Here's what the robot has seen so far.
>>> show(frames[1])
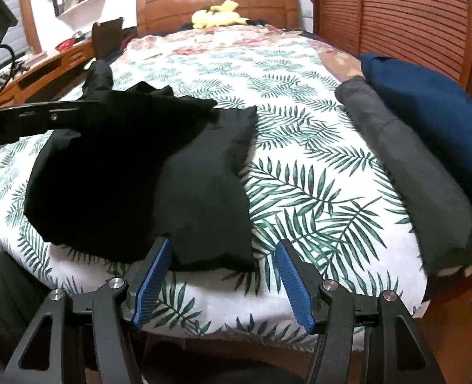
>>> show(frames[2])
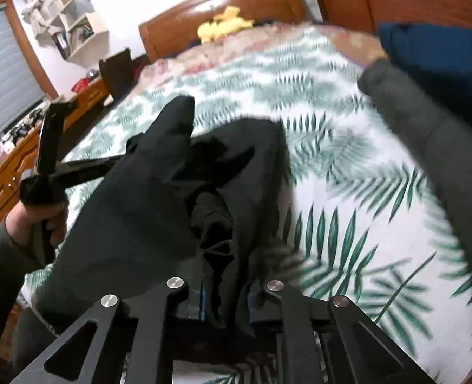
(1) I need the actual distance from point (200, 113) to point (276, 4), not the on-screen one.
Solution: 162.3 centimeters
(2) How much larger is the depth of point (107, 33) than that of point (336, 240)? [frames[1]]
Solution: 87.4 centimeters
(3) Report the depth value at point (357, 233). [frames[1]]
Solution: 18.3 centimeters
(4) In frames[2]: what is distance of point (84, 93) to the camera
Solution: 139.7 centimeters
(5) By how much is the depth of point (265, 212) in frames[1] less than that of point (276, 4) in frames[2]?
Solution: 104.4 centimeters
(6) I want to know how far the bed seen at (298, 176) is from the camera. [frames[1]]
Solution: 25.2 centimeters
